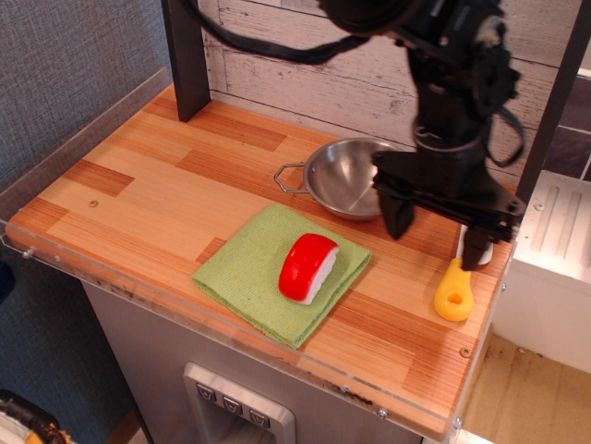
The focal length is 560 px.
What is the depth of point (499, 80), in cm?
28.5
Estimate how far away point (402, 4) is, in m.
0.204
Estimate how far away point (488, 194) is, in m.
0.341
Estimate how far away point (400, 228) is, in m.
0.406
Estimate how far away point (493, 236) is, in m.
0.347
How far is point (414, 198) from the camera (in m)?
0.377
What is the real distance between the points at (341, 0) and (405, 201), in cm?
20.6
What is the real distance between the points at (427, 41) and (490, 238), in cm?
14.9
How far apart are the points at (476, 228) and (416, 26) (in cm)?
15.7
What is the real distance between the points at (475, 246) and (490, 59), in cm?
13.1
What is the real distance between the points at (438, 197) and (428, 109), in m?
0.064
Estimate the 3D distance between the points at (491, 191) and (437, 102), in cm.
7.8
